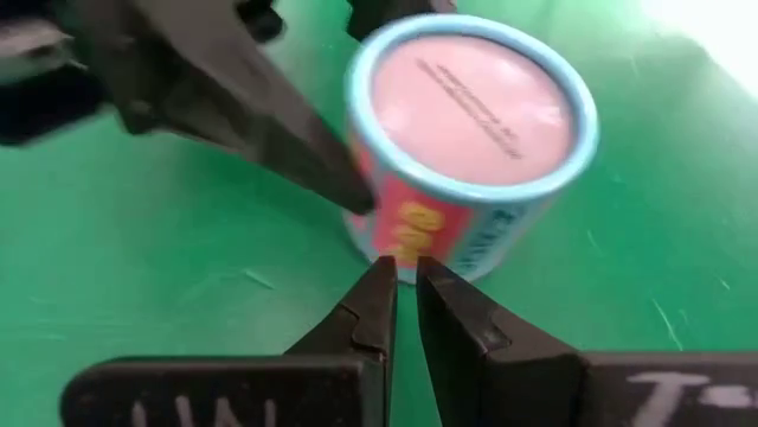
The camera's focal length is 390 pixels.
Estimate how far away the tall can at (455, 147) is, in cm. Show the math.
Actual size ≈ 6.5 cm
Opposite edges: (351, 147), (596, 149)
Apparent size = √((596 − 351)² + (149 − 147)²) = 245 px
Depth = focal length × actual size ÷ apparent size = 390 × 6.5 ÷ 245 = 10.3 cm
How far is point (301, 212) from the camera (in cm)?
15.7
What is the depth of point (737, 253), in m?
0.161
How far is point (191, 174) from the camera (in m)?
0.163
